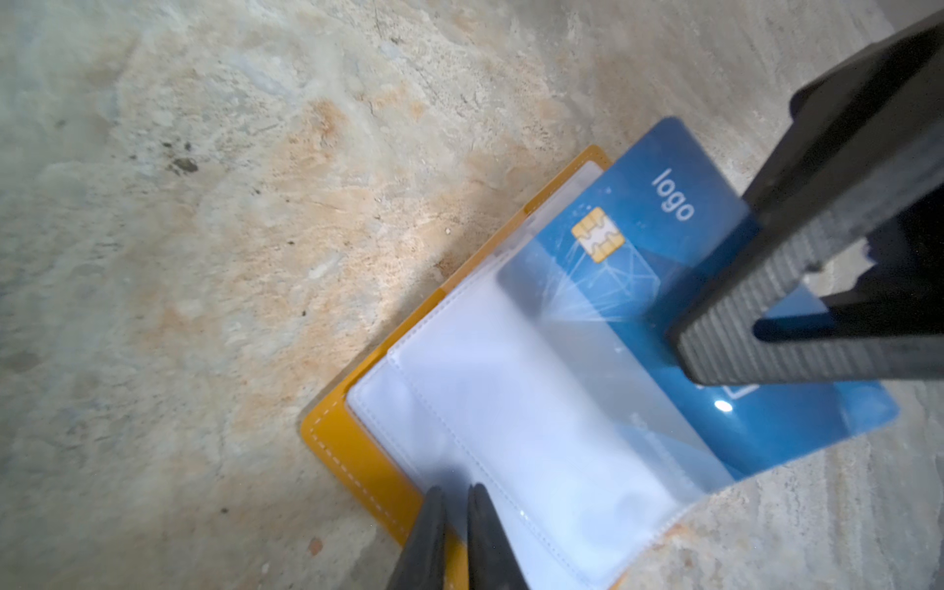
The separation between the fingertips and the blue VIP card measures 7.8 cm.
